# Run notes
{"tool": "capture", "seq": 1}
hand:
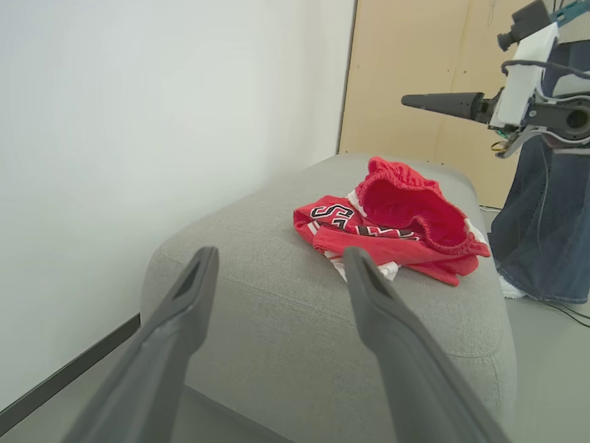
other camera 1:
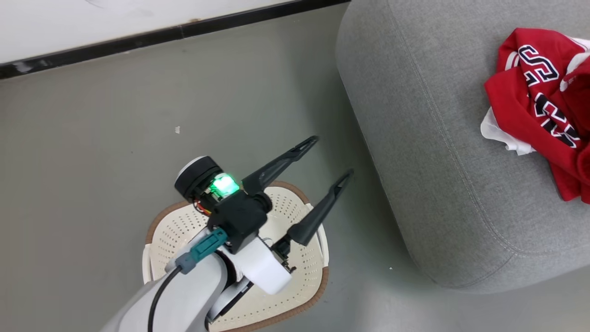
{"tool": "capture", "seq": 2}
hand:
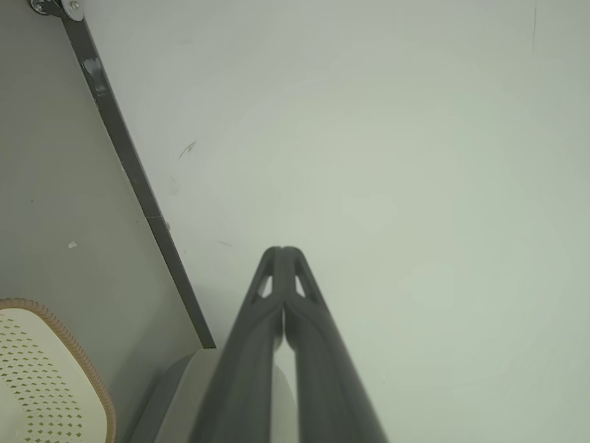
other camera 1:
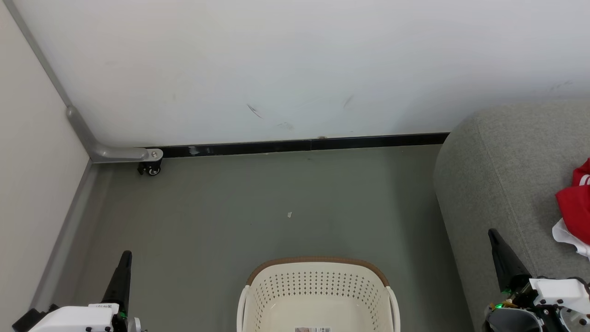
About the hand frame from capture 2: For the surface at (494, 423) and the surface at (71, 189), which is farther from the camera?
the surface at (494, 423)
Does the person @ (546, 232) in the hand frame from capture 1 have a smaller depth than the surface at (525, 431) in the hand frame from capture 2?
yep
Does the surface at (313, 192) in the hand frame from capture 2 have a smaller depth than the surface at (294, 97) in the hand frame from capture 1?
yep
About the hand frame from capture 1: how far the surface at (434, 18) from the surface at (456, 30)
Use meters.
0.13 m
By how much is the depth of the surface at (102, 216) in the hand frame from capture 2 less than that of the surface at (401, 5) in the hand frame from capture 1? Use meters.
0.94 m
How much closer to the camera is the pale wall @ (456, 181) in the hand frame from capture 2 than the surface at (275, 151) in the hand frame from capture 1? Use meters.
0.57 m
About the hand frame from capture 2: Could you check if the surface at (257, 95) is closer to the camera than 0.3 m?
nope
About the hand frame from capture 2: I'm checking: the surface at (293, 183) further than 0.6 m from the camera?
yep
